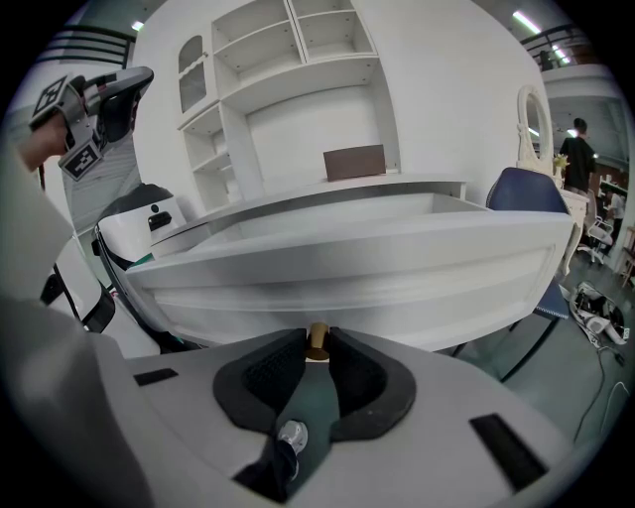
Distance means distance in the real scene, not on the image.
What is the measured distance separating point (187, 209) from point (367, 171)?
124.0cm

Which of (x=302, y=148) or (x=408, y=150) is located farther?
(x=302, y=148)

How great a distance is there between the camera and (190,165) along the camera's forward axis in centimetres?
54.3

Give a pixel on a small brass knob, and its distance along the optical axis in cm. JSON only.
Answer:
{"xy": [318, 336], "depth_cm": 10.2}

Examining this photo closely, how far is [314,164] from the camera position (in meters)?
0.727

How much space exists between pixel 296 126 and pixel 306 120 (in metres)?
0.060

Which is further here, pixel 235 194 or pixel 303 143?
pixel 235 194

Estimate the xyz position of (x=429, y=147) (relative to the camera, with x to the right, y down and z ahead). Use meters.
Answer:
(0.495, -0.484, 0.496)

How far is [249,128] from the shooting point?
2.087ft

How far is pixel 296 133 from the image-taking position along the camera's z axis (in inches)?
25.71

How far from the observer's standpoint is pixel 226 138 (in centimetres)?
48.2

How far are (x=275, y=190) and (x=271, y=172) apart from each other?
0.104 metres

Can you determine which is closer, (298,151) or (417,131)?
(417,131)

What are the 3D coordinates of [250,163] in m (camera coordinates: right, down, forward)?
(-0.352, -0.472, 0.660)

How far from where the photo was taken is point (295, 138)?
666mm

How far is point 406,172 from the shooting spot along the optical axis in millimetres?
500

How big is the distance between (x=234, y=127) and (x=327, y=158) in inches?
20.55

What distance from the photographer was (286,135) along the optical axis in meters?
0.659
